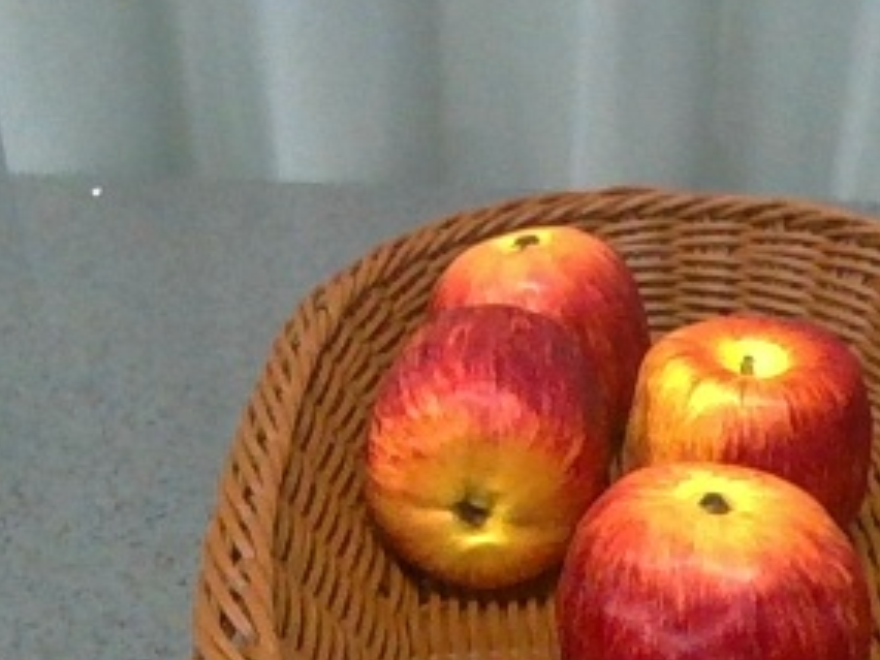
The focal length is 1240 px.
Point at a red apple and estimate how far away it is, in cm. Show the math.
Location: (711, 590)
Edges: (559, 638), (869, 638)
Span in pixels = 869 - 559 = 310 px
Real span ~ 6.4 cm
Depth = focal length * real span / span in pixels = 1240 * 6.4 / 310 = 25.6 cm
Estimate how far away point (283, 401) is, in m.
0.32
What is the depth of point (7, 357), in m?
0.48
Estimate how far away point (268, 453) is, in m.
0.29
